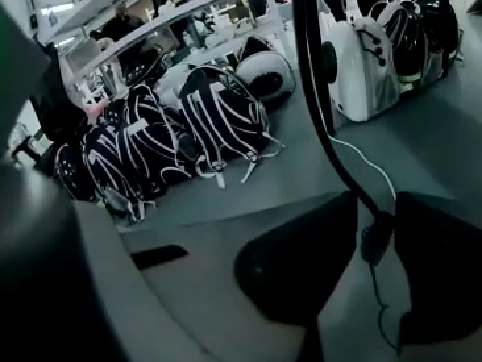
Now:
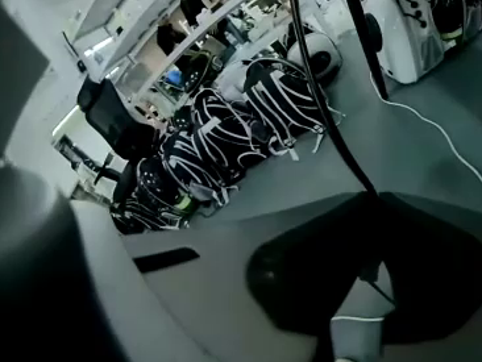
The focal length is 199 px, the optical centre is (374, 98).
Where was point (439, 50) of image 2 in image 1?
[394, 92]
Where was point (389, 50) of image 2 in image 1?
[342, 84]
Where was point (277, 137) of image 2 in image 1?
[205, 157]
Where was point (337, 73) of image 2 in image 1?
[287, 99]
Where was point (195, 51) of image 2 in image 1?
[147, 43]
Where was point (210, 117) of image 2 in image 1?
[138, 118]
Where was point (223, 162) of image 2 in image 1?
[144, 172]
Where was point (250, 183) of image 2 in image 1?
[171, 202]
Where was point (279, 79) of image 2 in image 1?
[219, 93]
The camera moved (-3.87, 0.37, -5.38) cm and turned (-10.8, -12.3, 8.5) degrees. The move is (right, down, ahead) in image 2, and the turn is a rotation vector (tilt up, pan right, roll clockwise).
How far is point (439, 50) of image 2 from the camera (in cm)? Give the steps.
In image 1: (394, 92)
Lens distortion: small
Without the rotation = (394, 92) rotated by (10.8, 12.3, -8.5) degrees = (436, 46)
Disparity in y = 46 − 50 = -4 px, too small to triangulate
Depth by eye ≈ 84.9 cm
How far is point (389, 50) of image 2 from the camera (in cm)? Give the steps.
In image 1: (342, 84)
Lens distortion: small
Without the rotation = (342, 84) rotated by (10.8, 12.3, -8.5) degrees = (380, 48)
Disparity in x = 380 − 389 = -9 px, too small to triangulate
Depth by eye ≈ 81.5 cm
